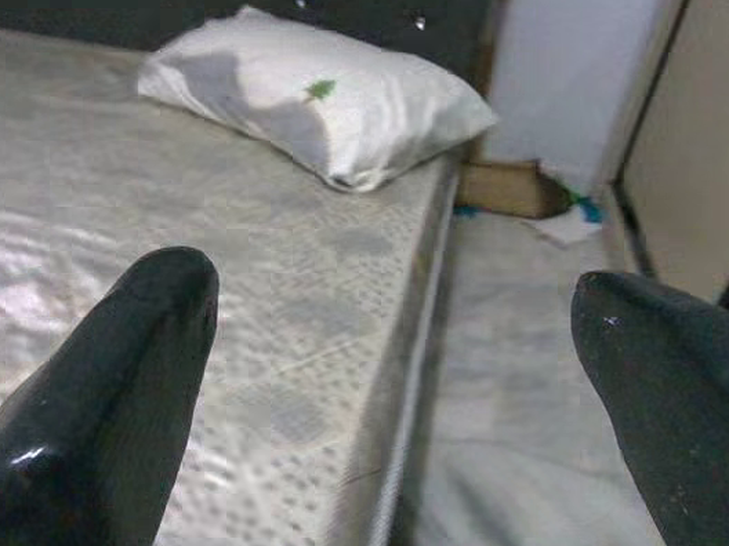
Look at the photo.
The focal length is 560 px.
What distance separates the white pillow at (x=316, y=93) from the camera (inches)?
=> 35.0 inches
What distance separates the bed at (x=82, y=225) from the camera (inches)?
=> 29.3 inches
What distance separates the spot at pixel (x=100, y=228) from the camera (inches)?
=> 29.2 inches
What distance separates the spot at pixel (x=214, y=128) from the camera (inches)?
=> 39.7 inches
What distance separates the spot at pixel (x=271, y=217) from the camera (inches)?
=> 31.5 inches
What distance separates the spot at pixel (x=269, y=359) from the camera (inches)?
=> 23.1 inches
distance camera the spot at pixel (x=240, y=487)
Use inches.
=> 18.6 inches
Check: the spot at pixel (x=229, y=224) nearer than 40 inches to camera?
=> Yes
